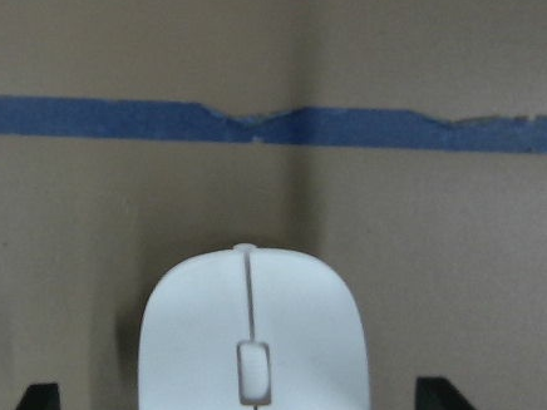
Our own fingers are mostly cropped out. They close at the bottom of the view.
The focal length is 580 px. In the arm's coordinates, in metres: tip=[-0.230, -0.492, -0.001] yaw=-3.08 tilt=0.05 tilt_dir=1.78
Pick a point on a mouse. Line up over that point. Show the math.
Mouse: at (254, 378)
Spot straight below the gripper: (233, 392)
Gap right in the picture ≈ 0.004 m
Gap up in the picture ≈ 0.014 m
Picture right, in the arm's axes = (cos(yaw), sin(yaw)) = (cos(-3.08), sin(-3.08)) = (-0.998, -0.062)
Picture up, in the arm's axes = (-sin(yaw), cos(yaw)) = (0.062, -0.998)
Move = gap right × picture right + gap up × picture up = 0.004 × (-0.998, -0.062) + 0.014 × (0.062, -0.998) = (-0.003, -0.014) m
New position = tip + move = (-0.230, -0.492) + (-0.003, -0.014) = (-0.233, -0.506) m
Length of the move = √((-0.003)² + (-0.014)²) = 0.014 m
Lined up already (within 0.02 m)? 0.014 < 0.02, so yes
